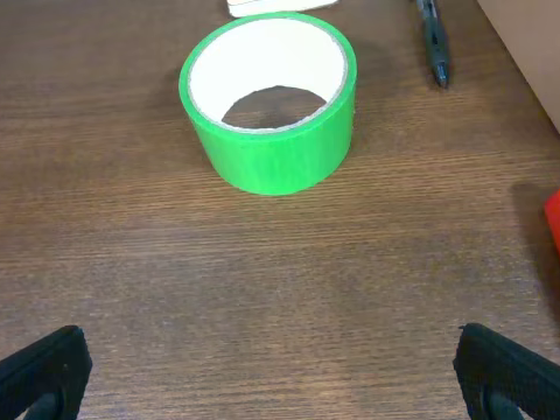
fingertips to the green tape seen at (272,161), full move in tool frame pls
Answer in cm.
left: 0.2 cm, up: 1.3 cm and forward: 10.4 cm
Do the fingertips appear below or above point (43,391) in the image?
above
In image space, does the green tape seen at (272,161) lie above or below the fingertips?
above
